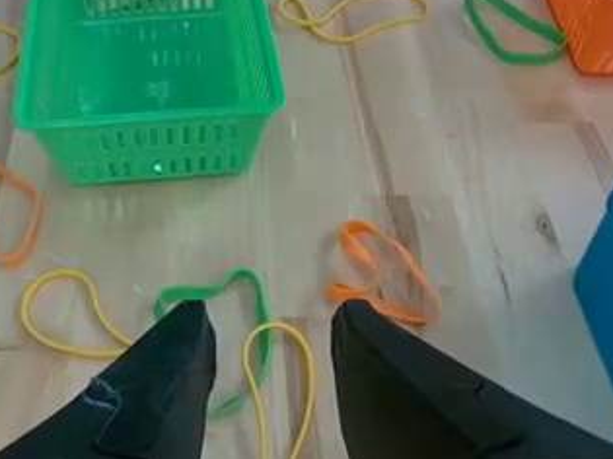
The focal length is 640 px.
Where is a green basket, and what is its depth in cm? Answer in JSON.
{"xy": [152, 55], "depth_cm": 36.2}
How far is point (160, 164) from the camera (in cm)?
29.4
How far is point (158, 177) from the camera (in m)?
0.31
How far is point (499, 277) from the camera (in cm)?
28.0
